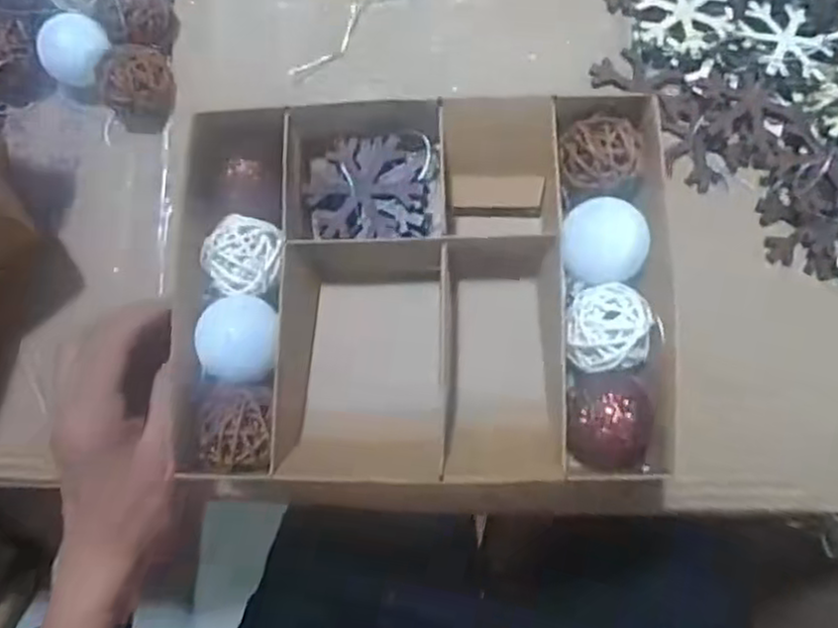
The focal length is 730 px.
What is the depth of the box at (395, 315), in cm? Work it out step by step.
Opposite edges: (174, 286), (673, 286)
Real size ~ 23.5 cm
Size in the image = 673 - 174 = 499 px
Depth = focal length * real size / size in the image = 730 * 23.5 / 499 = 34.4 cm
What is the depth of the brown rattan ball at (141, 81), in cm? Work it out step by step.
Opposite edges: (98, 81), (174, 81)
Real size ~ 4.2 cm
Size in the image = 174 - 98 = 76 px
Depth = focal length * real size / size in the image = 730 * 4.2 / 76 = 40.3 cm
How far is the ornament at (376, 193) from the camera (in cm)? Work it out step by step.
Opposite edges: (305, 188), (429, 188)
Real size ~ 5.8 cm
Size in the image = 429 - 305 = 124 px
Depth = focal length * real size / size in the image = 730 * 5.8 / 124 = 34.1 cm
